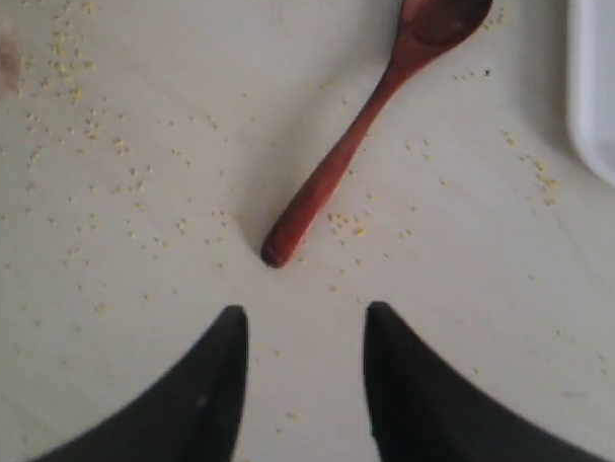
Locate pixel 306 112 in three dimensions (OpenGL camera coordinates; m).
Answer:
(-0.001, 0.059, -0.247)

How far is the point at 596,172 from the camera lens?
0.798ft

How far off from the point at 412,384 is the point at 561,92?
0.223 metres

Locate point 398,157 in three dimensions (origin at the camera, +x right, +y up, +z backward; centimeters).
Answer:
(4.5, 3.7, -24.8)

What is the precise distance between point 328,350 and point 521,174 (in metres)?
0.129

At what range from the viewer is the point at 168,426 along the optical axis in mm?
70

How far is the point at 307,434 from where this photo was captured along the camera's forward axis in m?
0.240

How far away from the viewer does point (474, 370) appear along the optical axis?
244 mm

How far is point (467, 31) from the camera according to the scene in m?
0.242

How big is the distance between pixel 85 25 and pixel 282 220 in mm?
137

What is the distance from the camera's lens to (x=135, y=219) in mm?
241

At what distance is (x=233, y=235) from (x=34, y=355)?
0.106 m

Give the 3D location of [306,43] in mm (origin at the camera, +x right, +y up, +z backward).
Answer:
(-1, 95, -248)

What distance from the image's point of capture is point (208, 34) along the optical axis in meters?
0.246

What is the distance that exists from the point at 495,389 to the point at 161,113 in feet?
0.686

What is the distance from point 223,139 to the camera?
24.4 cm

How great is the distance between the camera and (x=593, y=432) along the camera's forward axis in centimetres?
24.5

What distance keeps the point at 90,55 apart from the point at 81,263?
4.01 inches
